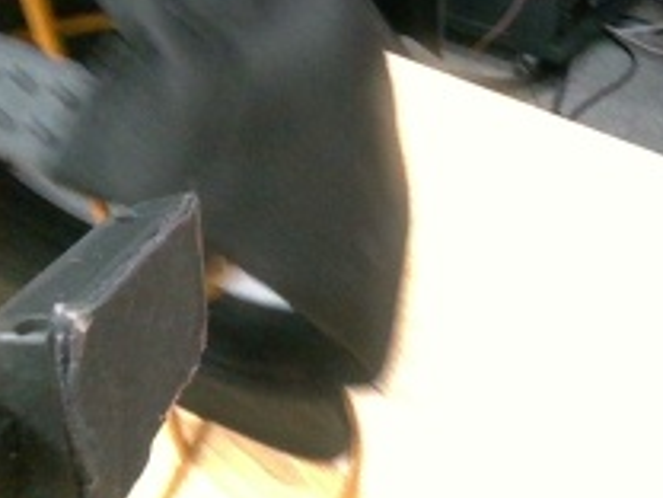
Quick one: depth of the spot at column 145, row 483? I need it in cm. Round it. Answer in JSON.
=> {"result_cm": 33}
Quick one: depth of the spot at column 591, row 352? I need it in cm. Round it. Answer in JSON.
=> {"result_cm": 36}
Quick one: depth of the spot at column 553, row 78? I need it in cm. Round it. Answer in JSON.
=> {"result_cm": 179}
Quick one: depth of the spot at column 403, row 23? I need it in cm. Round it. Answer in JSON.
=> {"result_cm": 169}
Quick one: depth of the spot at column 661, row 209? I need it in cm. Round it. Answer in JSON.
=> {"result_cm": 44}
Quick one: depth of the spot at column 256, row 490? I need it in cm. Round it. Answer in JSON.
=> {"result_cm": 32}
